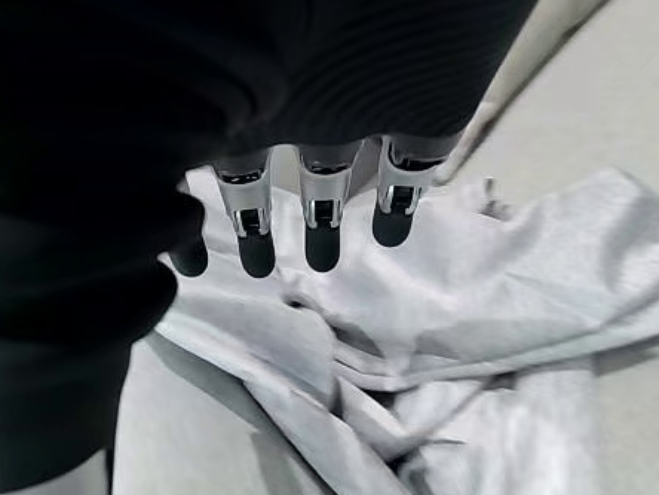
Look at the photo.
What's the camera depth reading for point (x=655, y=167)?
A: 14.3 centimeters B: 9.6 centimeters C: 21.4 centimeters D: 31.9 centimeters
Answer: D: 31.9 centimeters
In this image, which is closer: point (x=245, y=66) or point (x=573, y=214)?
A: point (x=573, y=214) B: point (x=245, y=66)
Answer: B: point (x=245, y=66)
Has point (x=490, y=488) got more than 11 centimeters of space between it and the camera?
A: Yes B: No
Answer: A: Yes
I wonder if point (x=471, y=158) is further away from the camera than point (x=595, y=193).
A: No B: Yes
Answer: B: Yes
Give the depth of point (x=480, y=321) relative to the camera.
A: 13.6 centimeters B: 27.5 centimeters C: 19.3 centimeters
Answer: B: 27.5 centimeters
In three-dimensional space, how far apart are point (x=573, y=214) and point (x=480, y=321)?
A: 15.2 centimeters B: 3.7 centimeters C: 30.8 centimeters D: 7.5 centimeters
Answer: D: 7.5 centimeters
